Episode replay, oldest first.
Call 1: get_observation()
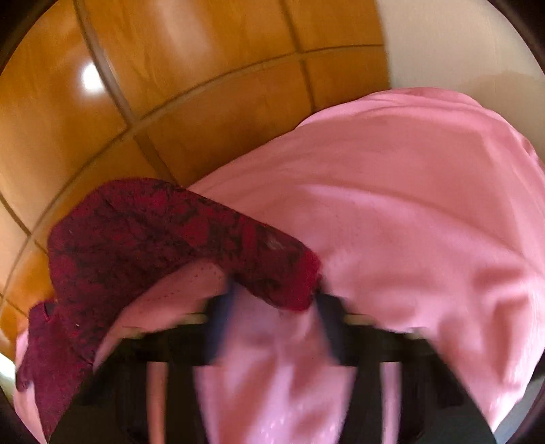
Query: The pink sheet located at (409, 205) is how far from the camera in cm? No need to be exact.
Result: The image puts the pink sheet located at (409, 205) at a depth of 15 cm.
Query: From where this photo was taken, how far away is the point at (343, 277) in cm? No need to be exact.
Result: The camera sees the point at (343, 277) at a depth of 14 cm.
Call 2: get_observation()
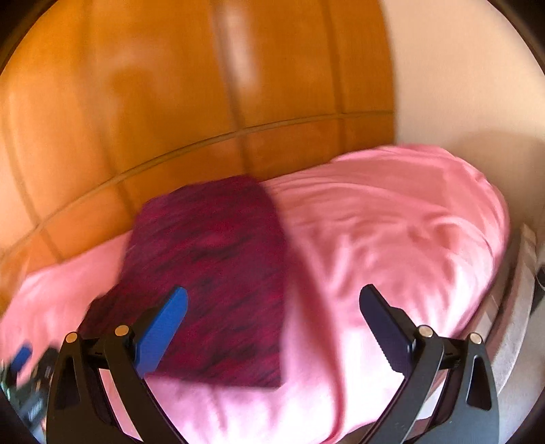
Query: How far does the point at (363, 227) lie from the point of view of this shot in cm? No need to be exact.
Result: The scene depth at the point at (363, 227) is 34 cm.
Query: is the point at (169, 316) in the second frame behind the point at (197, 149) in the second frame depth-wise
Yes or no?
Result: no
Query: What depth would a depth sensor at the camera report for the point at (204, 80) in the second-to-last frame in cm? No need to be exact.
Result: The point at (204, 80) in the second-to-last frame appears at a camera distance of 30 cm.
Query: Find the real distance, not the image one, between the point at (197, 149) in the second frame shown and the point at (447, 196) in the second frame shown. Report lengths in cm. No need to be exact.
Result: Straight-line distance, the point at (197, 149) in the second frame shown to the point at (447, 196) in the second frame shown: 65 cm.
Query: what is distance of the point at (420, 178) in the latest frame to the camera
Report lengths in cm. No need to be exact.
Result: The camera sees the point at (420, 178) in the latest frame at a depth of 43 cm.
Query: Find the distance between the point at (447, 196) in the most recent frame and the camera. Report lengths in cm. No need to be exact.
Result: The point at (447, 196) in the most recent frame is at a depth of 35 cm.
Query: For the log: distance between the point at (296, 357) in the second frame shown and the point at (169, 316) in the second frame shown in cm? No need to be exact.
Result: The direct distance between the point at (296, 357) in the second frame shown and the point at (169, 316) in the second frame shown works out to 15 cm.
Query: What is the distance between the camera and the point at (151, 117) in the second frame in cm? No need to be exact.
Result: The camera is separated from the point at (151, 117) in the second frame by 42 cm.
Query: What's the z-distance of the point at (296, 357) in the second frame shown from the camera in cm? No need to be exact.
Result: The camera sees the point at (296, 357) in the second frame shown at a depth of 18 cm.
